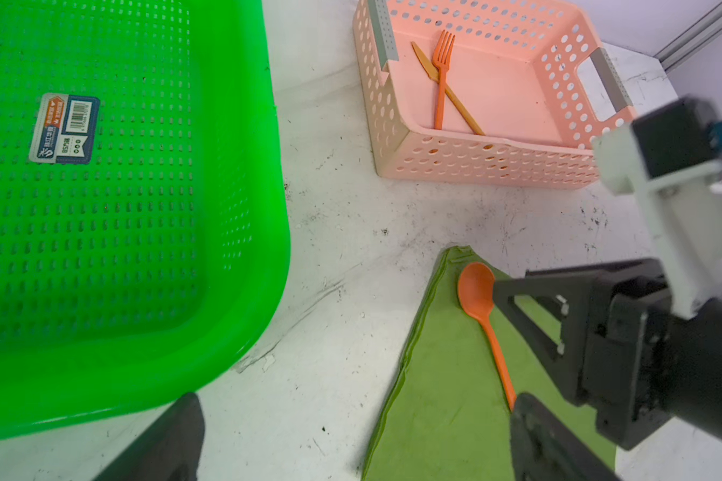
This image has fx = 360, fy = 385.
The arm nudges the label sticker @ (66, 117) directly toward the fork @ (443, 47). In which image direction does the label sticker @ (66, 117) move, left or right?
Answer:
Right
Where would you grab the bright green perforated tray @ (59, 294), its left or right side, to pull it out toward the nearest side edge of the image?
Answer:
Left
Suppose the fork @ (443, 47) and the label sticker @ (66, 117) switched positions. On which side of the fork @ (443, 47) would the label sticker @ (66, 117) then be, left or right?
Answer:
Right
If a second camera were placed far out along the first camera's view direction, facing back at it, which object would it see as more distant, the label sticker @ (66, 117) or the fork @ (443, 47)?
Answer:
The label sticker
